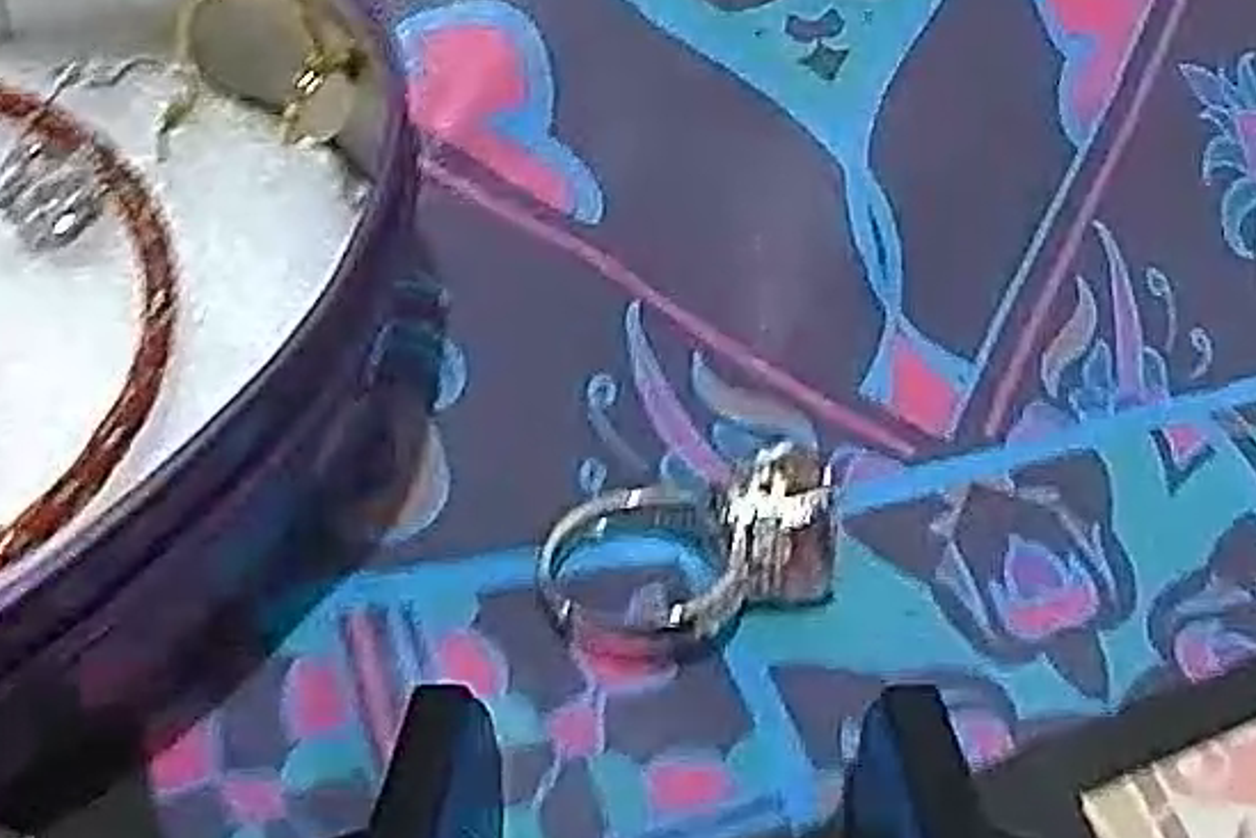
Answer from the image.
Looking at the silver charm at 762,530 and the patchwork bedspread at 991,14, what sits nearer the lens is the silver charm.
The maximum extent of the silver charm at 762,530 is roughly 3.3 cm.
